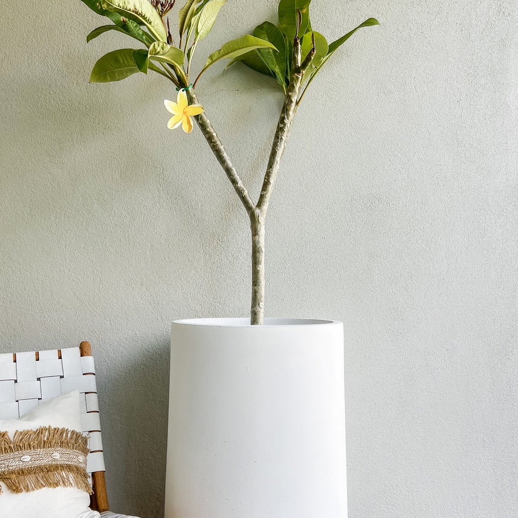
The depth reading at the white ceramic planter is 1.8 metres.
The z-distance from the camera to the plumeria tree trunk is 2.0 metres.
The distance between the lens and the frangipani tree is 2.0 metres.
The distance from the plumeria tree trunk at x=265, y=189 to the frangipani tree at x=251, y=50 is 0.4 metres.
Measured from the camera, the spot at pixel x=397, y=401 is 2.2 metres away.
